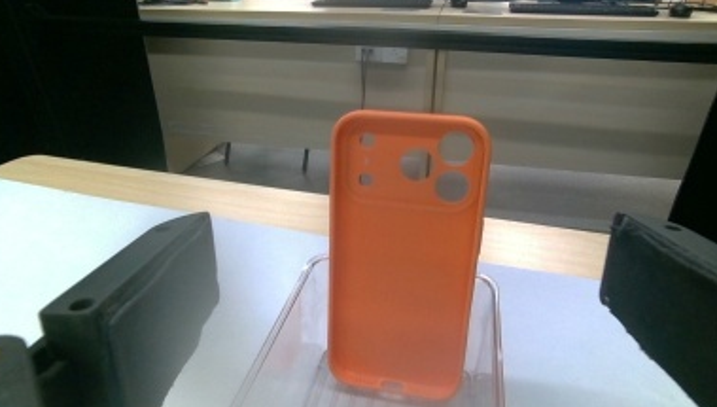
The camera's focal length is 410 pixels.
Query: Depth estimate for point (173, 328), please.
[A] 0.04 m
[B] 0.08 m
Result: B
Query: Distance, point (647, 63) to the case near (407, 258)?
[A] 2.37 m
[B] 1.33 m
[C] 0.74 m
[D] 4.24 m
Result: B
Query: Tell me the distance between the camera and the case near (407, 258).
[A] 0.10 m
[B] 0.31 m
[C] 0.15 m
[D] 0.21 m
Result: D
Query: Depth of point (647, 63) from the viewer?
[A] 0.79 m
[B] 1.16 m
Result: B
Query: Estimate the distance between the camera and point (657, 169).
[A] 1.32 m
[B] 0.68 m
Result: A
